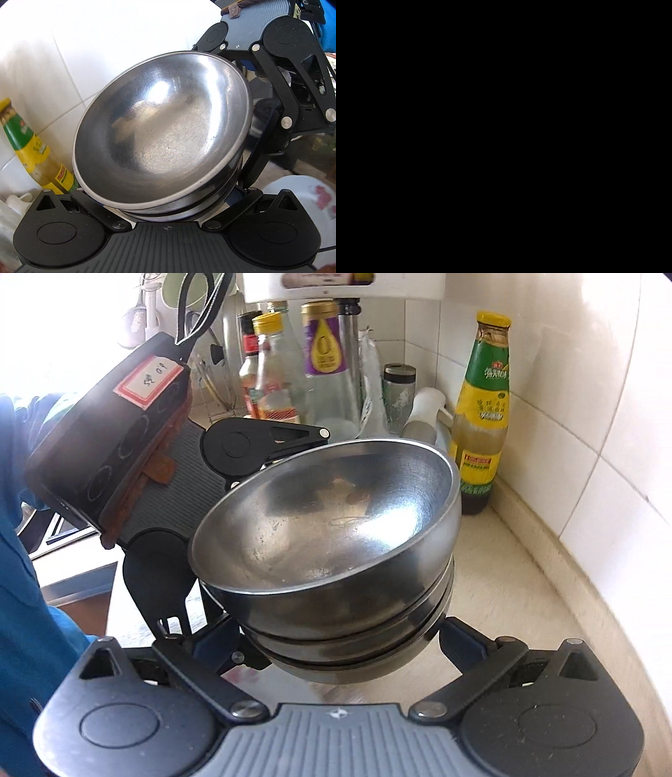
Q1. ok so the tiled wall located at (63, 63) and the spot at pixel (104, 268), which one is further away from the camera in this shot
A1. The tiled wall located at (63, 63)

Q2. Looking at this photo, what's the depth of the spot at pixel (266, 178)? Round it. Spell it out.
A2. Twenty-two centimetres

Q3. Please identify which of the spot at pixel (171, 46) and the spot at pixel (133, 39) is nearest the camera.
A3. The spot at pixel (133, 39)

